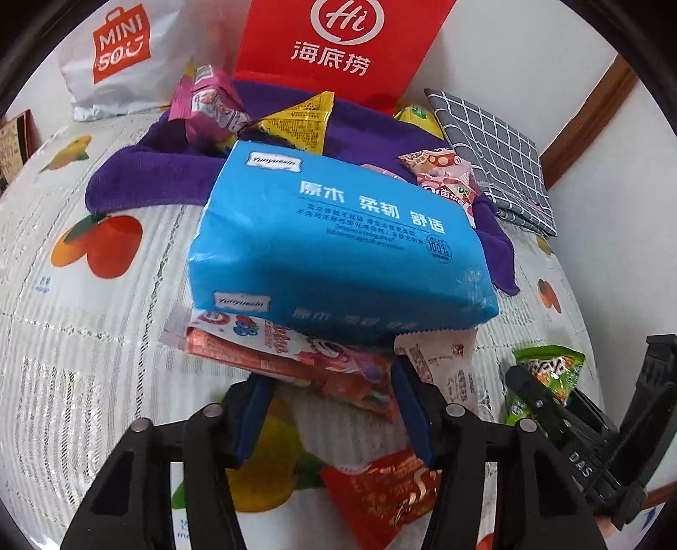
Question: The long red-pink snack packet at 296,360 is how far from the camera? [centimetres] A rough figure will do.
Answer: The long red-pink snack packet at 296,360 appears at a camera distance of 10 centimetres.

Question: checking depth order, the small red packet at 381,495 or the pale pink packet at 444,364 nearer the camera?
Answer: Of the small red packet at 381,495 and the pale pink packet at 444,364, the one in front from the camera's view is the small red packet.

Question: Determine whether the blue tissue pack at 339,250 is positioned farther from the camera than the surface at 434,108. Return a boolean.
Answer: false

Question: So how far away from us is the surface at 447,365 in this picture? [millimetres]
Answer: The surface at 447,365 appears at a camera distance of 131 millimetres.

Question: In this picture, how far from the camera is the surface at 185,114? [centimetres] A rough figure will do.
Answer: The depth of the surface at 185,114 is 11 centimetres.

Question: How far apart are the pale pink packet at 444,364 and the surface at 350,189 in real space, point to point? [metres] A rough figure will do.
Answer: The 3D distance between the pale pink packet at 444,364 and the surface at 350,189 comes to 0.10 metres.

